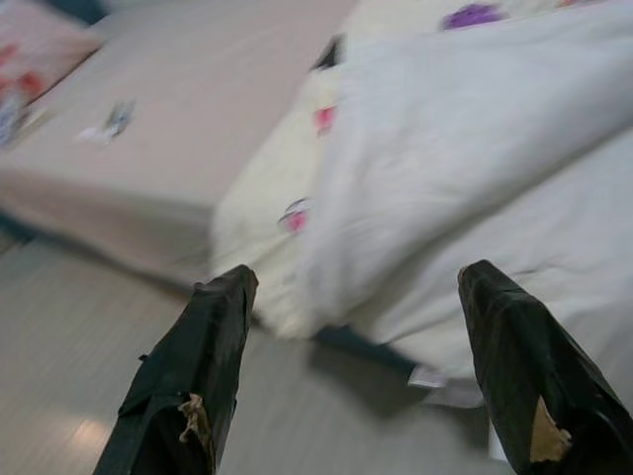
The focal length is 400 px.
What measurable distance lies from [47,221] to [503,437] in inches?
46.11

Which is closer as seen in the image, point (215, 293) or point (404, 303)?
point (215, 293)

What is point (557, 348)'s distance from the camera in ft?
0.227

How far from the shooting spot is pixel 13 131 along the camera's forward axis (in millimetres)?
1019

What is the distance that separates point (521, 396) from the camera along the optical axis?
0.235 feet

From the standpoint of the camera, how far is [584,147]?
39.8cm

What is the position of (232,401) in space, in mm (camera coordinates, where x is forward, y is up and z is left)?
(83, -35, 18)

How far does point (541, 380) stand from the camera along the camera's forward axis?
0.066 meters

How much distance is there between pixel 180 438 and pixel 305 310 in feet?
1.237

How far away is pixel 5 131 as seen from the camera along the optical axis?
101.7 cm

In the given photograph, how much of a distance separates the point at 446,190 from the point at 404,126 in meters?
0.123

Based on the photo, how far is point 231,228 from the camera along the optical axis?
507 mm

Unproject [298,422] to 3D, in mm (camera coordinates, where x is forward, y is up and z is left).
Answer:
(813, -388, 39)

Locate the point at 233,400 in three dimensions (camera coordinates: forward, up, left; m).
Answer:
(0.083, -0.035, 0.017)

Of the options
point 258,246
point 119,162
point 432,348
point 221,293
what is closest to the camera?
point 221,293

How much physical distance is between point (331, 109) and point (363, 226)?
230 mm

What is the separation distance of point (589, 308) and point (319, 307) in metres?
0.240

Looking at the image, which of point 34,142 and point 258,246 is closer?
point 258,246

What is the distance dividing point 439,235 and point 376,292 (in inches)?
3.31

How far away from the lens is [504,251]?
0.363m

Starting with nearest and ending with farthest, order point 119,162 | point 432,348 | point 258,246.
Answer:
point 432,348 → point 258,246 → point 119,162

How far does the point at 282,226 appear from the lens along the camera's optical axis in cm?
47.1

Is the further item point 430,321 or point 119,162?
point 119,162
